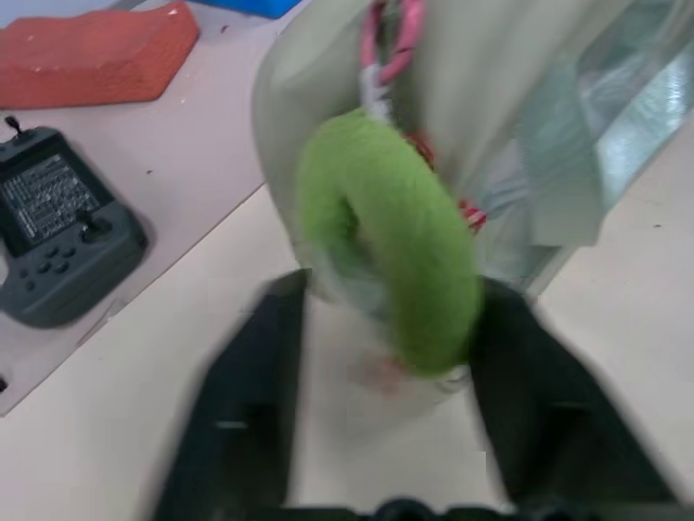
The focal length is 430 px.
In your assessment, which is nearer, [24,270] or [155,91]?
[24,270]

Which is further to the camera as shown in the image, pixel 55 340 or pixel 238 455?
pixel 55 340

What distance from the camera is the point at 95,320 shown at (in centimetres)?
29.2

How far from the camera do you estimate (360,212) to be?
7.7 cm

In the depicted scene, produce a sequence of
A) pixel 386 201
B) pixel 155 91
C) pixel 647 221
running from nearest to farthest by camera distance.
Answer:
pixel 386 201
pixel 647 221
pixel 155 91

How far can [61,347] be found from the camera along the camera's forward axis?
28.7 cm

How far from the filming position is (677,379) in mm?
199

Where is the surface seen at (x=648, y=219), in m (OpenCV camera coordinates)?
(0.176, -0.025, 0.247)

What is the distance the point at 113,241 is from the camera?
28.8 centimetres

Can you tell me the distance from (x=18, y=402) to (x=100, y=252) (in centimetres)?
10.7

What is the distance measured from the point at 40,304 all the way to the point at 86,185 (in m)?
0.113

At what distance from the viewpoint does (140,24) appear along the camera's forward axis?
1.437 feet

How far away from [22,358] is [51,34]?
384 mm

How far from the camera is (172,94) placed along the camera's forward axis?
43.1cm

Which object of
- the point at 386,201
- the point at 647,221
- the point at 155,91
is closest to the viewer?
the point at 386,201

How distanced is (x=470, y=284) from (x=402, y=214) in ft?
0.058

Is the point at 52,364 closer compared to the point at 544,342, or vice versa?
the point at 544,342

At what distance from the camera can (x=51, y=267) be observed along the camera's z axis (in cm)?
28.2

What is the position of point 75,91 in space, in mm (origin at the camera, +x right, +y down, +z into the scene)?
(-277, -174, 431)

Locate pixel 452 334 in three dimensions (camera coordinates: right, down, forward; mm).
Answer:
(19, 13, 78)

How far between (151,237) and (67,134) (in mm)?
204

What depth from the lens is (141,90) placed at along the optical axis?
0.419 meters

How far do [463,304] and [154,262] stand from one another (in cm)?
28.7
